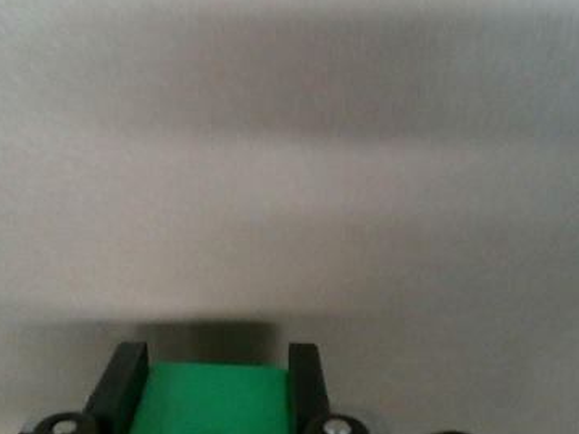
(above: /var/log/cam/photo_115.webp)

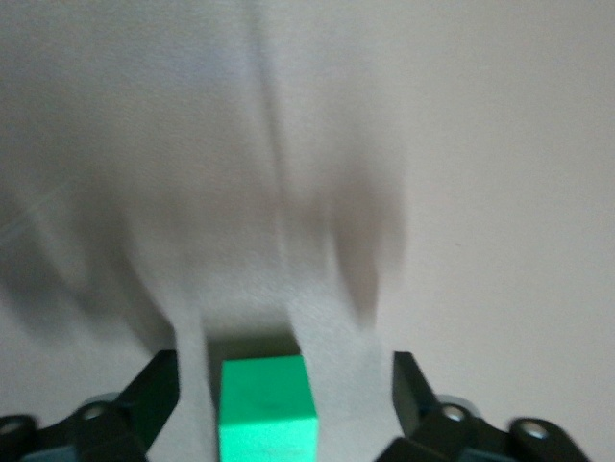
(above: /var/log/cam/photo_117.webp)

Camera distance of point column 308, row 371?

~17.0 centimetres

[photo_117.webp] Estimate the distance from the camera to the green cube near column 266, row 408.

~13.3 centimetres

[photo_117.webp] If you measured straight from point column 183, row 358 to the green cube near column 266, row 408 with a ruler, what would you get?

~4.5 centimetres

